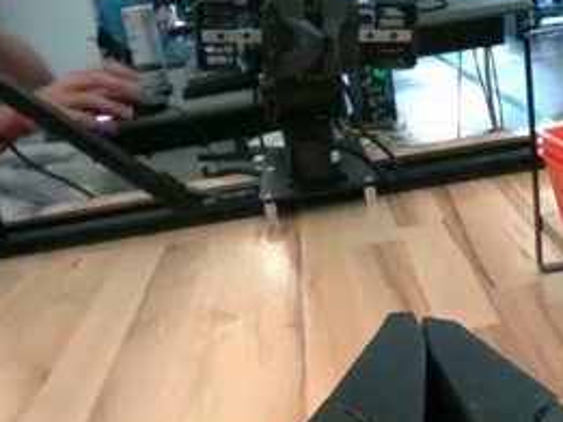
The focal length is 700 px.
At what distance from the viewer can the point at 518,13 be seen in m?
1.199

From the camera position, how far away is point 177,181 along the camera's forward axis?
30.65 inches

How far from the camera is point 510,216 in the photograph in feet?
2.083

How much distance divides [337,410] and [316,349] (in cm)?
41.7

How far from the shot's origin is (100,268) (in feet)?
2.316

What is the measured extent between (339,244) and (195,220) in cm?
19.7

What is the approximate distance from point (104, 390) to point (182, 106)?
752mm

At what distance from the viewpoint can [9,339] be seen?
596 millimetres

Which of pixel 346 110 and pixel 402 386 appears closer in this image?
pixel 402 386

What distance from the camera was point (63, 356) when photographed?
0.548 m

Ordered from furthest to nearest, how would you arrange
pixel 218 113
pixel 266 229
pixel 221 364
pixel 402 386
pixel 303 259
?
pixel 218 113 → pixel 266 229 → pixel 303 259 → pixel 221 364 → pixel 402 386

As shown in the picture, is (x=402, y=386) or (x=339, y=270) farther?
(x=339, y=270)

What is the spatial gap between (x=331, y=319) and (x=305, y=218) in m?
0.224

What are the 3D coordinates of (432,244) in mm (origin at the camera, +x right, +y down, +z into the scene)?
(134, 30, 610)

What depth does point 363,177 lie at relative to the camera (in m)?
0.757

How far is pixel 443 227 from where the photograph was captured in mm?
643

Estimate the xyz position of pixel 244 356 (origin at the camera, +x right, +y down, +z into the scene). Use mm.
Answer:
(-24, 101, 493)

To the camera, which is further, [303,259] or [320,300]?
[303,259]

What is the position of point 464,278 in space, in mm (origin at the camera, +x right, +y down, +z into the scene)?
(143, 53, 536)

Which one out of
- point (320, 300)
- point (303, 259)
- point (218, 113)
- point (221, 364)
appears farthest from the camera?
point (218, 113)

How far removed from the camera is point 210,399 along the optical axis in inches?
17.80

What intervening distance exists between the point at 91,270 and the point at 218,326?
0.212 meters

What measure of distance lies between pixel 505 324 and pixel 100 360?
29.3 cm
